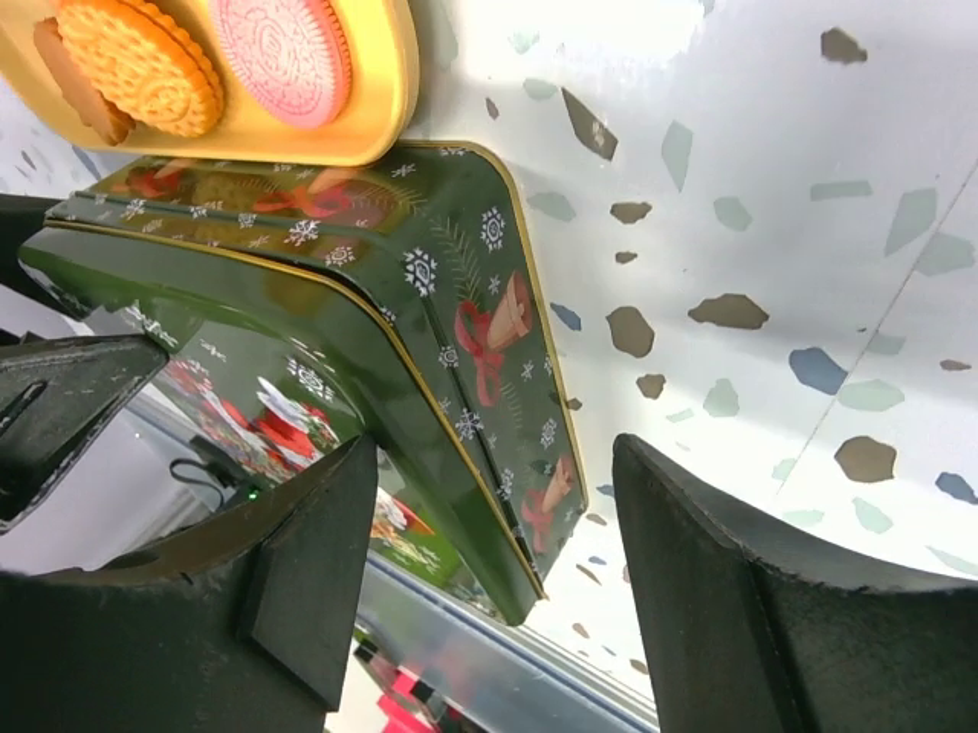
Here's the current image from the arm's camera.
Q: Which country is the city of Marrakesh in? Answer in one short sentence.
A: Marrakesh is in Morocco.
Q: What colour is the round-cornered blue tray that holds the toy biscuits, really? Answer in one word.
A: Yellow
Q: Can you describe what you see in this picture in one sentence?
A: My dark gripper fingers are near a green festive tin on a speckled terrazzo-patterned surface, beside a container of biscuit-shaped items.
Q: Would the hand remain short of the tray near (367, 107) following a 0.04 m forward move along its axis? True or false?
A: true
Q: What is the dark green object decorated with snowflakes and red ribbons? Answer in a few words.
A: A Christmas-themed tin box
